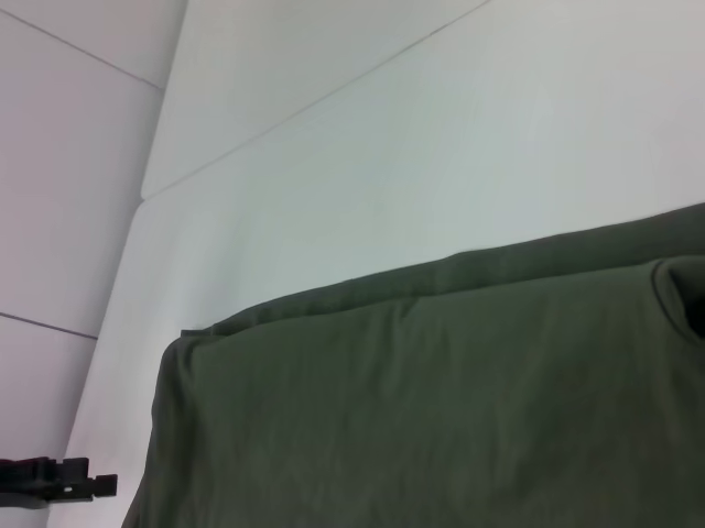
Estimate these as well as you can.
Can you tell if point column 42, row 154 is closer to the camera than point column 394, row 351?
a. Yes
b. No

b

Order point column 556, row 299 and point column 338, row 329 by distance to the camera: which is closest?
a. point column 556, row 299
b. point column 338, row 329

a

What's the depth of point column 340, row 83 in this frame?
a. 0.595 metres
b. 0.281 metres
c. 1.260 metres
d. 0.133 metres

a

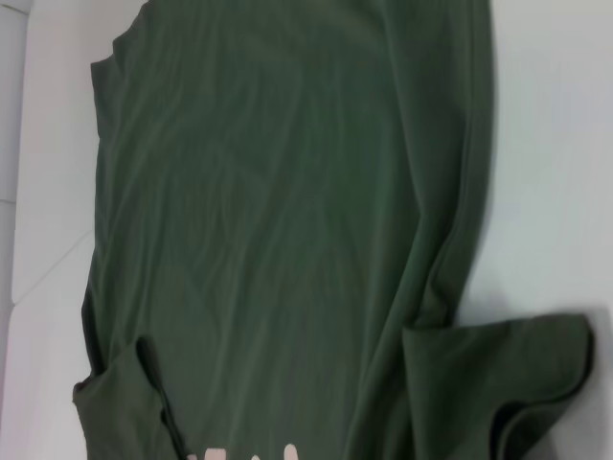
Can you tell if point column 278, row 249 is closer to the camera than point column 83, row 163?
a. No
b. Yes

b

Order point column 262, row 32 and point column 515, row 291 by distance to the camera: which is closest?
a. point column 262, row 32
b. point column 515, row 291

b

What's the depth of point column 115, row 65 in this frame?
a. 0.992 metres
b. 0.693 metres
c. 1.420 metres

b

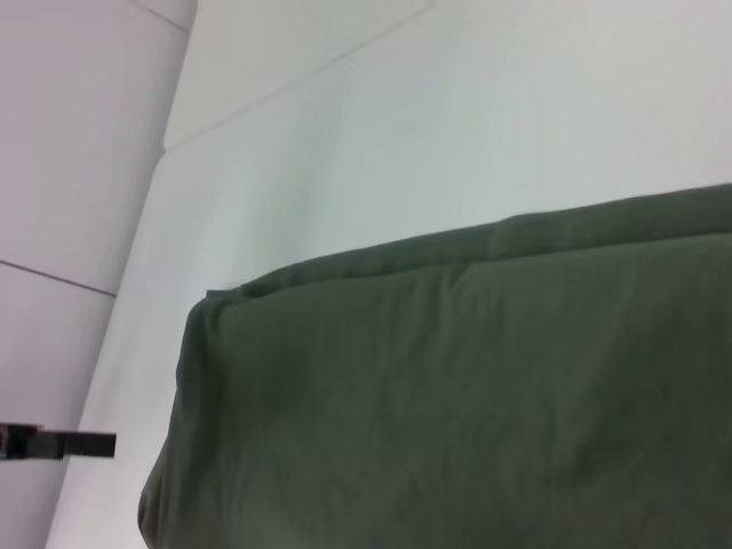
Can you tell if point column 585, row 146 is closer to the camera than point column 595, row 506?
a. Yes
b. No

b

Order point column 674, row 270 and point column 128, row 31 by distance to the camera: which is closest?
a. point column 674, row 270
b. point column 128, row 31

a

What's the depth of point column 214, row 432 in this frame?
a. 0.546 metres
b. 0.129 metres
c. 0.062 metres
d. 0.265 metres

a

